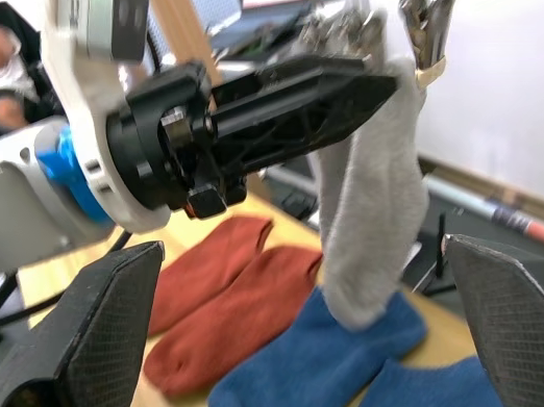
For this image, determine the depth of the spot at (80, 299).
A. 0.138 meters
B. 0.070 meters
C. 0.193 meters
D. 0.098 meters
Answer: B
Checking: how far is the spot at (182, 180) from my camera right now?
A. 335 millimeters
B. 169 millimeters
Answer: B
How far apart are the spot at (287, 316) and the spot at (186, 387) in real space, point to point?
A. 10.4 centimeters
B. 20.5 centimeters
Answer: A
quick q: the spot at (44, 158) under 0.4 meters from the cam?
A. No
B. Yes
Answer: B
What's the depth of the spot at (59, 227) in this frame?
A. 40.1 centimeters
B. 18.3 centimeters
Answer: B
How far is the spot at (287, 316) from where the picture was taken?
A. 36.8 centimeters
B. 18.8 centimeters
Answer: A
